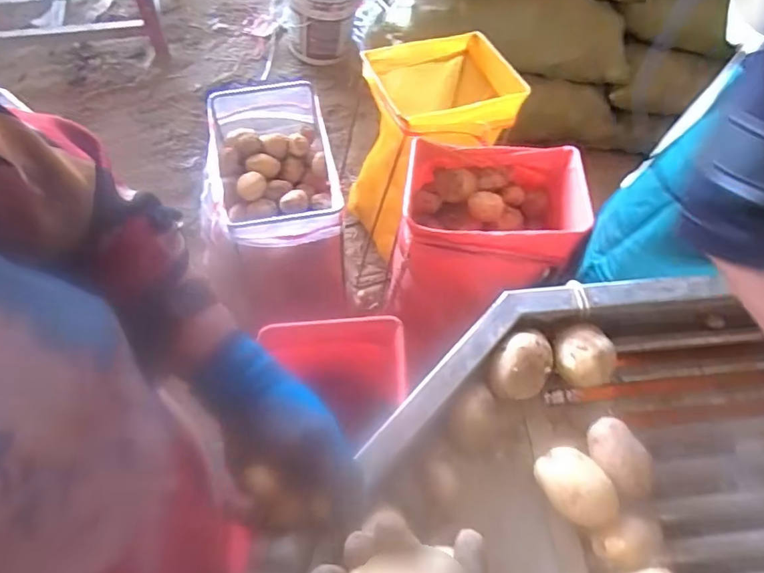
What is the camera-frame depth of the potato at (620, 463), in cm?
46.7
